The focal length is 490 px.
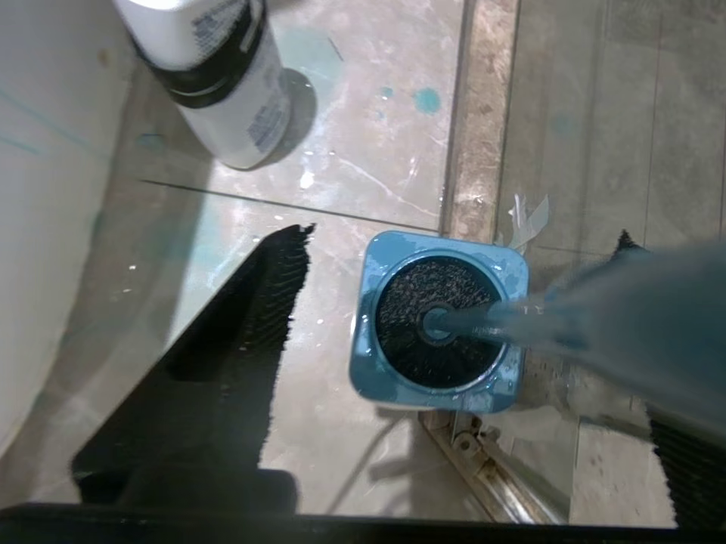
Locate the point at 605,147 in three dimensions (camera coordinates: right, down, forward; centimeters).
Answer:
(24.2, -12.5, 46.7)

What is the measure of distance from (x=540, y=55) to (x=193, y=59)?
33.9 cm

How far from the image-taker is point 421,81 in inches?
18.47

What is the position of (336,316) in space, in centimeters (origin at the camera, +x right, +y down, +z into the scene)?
(-2.2, 3.9, 43.9)

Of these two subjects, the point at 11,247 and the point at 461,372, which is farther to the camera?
the point at 11,247

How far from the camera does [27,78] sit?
35.7 centimetres

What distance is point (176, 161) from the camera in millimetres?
451

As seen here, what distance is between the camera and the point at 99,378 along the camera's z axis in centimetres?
42.7

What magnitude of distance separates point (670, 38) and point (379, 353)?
480 mm

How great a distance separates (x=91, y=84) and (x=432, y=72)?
29.2 cm

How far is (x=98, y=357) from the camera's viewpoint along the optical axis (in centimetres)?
42.9

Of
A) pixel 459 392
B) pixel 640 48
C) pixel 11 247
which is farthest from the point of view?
pixel 640 48

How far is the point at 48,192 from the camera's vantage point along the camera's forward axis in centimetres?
39.0

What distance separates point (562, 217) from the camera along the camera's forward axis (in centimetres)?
45.5

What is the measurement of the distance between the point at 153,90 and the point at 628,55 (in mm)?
465

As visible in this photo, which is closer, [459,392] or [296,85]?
[459,392]

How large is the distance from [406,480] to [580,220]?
290 mm

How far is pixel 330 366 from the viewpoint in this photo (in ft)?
1.420

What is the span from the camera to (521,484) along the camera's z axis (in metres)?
0.385

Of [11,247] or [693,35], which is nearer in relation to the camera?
[11,247]

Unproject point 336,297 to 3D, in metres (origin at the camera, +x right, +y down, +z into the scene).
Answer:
(-0.022, 0.022, 0.442)

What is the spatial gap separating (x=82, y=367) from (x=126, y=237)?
0.113m

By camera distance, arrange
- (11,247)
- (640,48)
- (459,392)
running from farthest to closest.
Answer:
(640,48), (11,247), (459,392)
